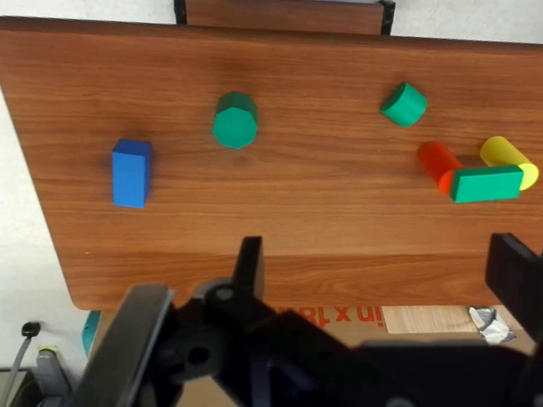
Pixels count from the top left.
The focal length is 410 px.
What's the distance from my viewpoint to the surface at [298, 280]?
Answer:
52.9 cm
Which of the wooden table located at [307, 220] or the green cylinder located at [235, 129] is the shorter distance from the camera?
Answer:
The green cylinder
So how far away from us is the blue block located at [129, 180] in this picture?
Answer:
40.7 cm
